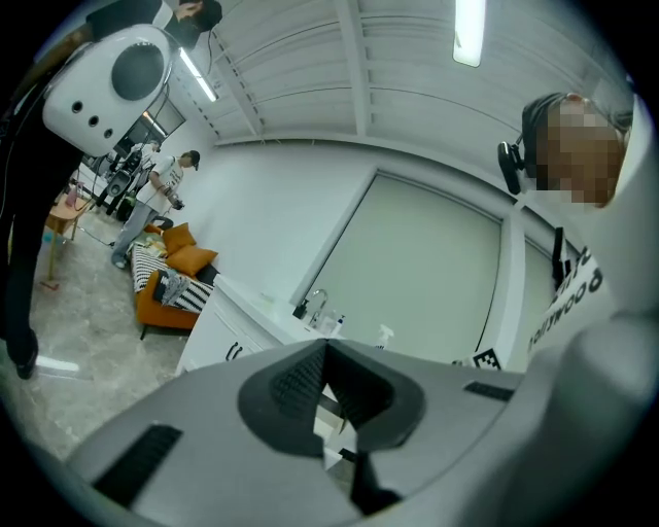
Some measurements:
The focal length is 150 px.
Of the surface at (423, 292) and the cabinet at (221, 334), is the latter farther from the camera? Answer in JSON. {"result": false}
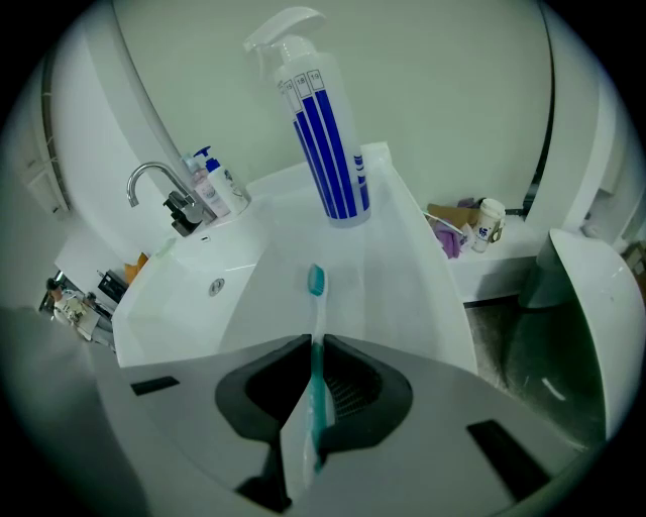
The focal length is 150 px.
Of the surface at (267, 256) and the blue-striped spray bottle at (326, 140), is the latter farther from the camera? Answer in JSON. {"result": false}
